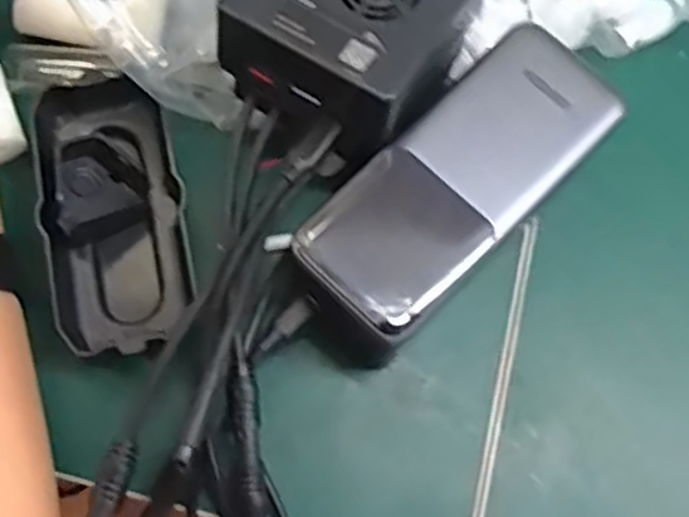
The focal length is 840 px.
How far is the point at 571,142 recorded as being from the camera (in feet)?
1.022

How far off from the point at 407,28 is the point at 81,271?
0.154 metres

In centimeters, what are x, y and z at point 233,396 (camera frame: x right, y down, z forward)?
(-3.9, 4.9, 29.3)

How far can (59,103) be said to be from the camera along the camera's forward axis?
1.101 ft

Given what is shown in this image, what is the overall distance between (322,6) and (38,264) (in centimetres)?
13.9

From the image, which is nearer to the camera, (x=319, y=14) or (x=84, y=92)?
(x=319, y=14)

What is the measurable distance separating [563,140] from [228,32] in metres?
0.128

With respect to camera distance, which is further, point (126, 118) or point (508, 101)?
point (126, 118)

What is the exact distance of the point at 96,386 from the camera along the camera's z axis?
318 millimetres

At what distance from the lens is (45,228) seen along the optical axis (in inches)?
12.22

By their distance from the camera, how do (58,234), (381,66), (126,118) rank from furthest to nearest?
1. (126,118)
2. (58,234)
3. (381,66)

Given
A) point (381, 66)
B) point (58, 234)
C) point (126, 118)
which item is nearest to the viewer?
point (381, 66)

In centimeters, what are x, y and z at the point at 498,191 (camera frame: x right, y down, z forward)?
(5.5, -2.4, 30.6)

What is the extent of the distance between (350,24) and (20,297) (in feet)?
0.501

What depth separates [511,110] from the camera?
1.023ft

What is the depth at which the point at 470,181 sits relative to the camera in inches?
12.02

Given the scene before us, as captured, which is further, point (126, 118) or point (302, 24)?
point (126, 118)

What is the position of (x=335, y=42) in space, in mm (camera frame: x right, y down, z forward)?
(-3, -74, 288)

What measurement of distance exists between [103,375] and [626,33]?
25.5cm

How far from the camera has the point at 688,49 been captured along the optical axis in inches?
14.79

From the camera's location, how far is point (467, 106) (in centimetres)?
30.9

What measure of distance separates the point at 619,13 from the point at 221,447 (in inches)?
9.69

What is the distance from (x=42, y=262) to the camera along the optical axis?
1.002ft
